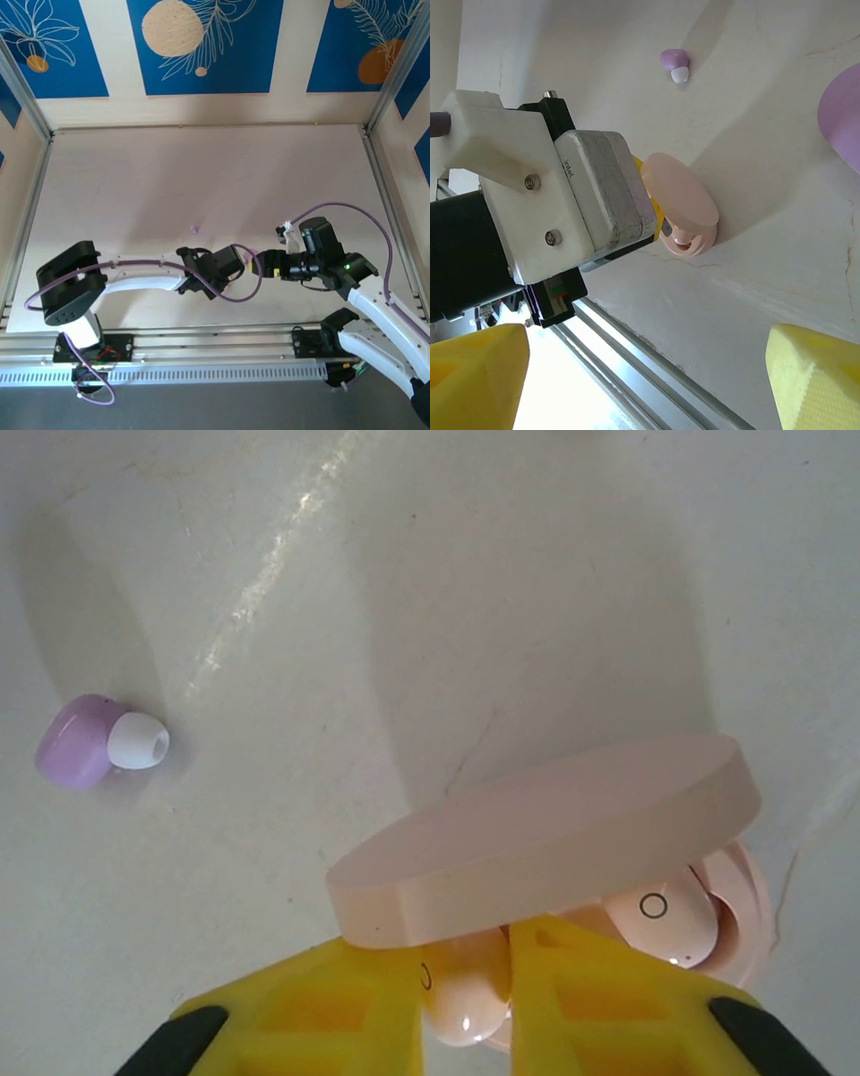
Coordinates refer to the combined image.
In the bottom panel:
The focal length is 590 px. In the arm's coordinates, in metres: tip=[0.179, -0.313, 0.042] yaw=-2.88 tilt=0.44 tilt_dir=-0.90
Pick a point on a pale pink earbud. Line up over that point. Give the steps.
Pale pink earbud: pixel (466, 1002)
Going straight down, the gripper lands at: (467, 942)
Error right in the image ≈ 0.001 m
Error up in the image ≈ -0.003 m
Image right, in the arm's axes = (cos(yaw), sin(yaw)) = (cos(-2.88), sin(-2.88)) = (-0.966, -0.259)
Image up, in the arm's axes = (-sin(yaw), cos(yaw)) = (0.259, -0.966)
Move = error right * image right + error up * image up = 0.001 * (-0.966, -0.259) + (-0.003) * (0.259, -0.966) = (-0.002, 0.003) m
Target = tip + move = (0.179, -0.313) + (-0.002, 0.003) = (0.177, -0.310) m
Distance to move = sqrt((-0.002)^2 + 0.003^2) = 0.004 m
Lined up before the move (within 0.02 m)? 0.004 < 0.02, so yes
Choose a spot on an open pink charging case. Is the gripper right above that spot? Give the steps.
Open pink charging case: pixel (555, 846)
Going straight down, the gripper lands at: (467, 942)
Error right in the image ≈ 0.015 m
Error up in the image ≈ 0.024 m
Image right, in the arm's axes = (cos(yaw), sin(yaw)) = (cos(-2.88), sin(-2.88)) = (-0.966, -0.259)
Image up, in the arm's axes = (-sin(yaw), cos(yaw)) = (0.259, -0.966)
Move = error right * image right + error up * image up = 0.015 * (-0.966, -0.259) + 0.024 * (0.259, -0.966) = (-0.008, -0.027) m
Target = tip + move = (0.179, -0.313) + (-0.008, -0.027) = (0.171, -0.340) m
Distance to move = sqrt((-0.008)^2 + (-0.027)^2) = 0.028 m
Lined up (within 0.02 m)? 0.028 >= 0.02, so no
